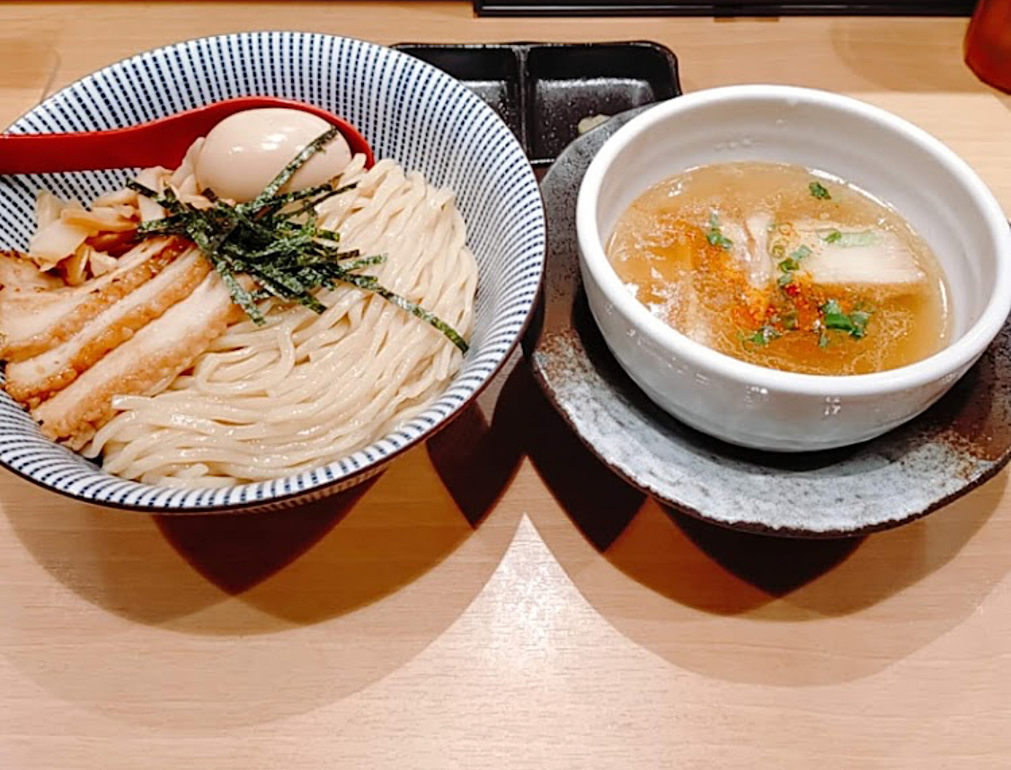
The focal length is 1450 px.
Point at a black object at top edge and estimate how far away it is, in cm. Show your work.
Position in the image: (557, 83)
Endpoints: (394, 47), (680, 89)
Size in the image = √((680 - 394)² + (89 - 47)²) = 289 px
Physical size ≈ 13.5 cm
Distance = focal length × physical size / size in the image = 1450 × 13.5 / 289 = 67.7 cm
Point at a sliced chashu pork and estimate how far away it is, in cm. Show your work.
Position in the image: (138, 362)
Endpoints: (43, 433), (229, 296)
Size in the image = √((229 - 43)² + (433 - 296)²) = 231 px
Physical size ≈ 7.9 cm
Distance = focal length × physical size / size in the image = 1450 × 7.9 / 231 = 49.6 cm
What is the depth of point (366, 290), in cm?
52.4
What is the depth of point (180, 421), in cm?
49.1
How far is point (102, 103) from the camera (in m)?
0.546
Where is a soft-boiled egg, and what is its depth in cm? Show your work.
Position in the image: (266, 152)
Endpoints: (195, 164), (347, 144)
Size in the image = √((347 - 195)² + (164 - 144)²) = 153 px
Physical size ≈ 5.7 cm
Distance = focal length × physical size / size in the image = 1450 × 5.7 / 153 = 54.0 cm
